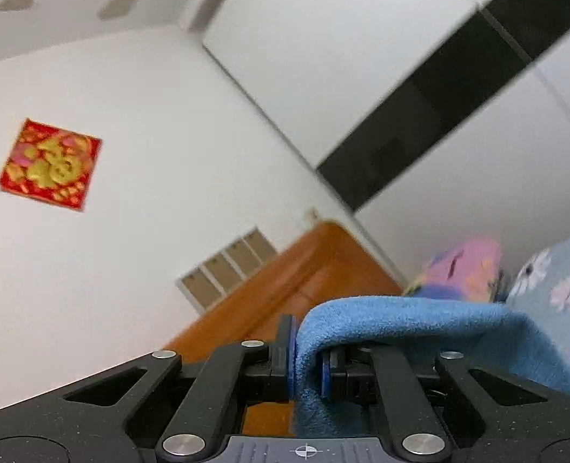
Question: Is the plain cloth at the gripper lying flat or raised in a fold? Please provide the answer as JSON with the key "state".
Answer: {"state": "raised in a fold"}

Question: What's the depth to the spot at pixel (338, 152)? Tell me briefly.
Answer: 6.0 feet.

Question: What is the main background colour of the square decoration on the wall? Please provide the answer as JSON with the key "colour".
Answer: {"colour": "red"}

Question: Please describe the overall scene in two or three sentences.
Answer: The photo shows a tilted view of what appears to be a bedroom, with pale walls, a brown wooden headboard-like piece and patterned fabric at the right. A square decoration hangs on the wall at the left. In the foreground, a dark gripper is positioned with a piece of plain cloth.

Question: is the red-and-gold wall decoration seen at (49, 163) behind the spot at pixel (223, 204) depth-wise
Answer: no

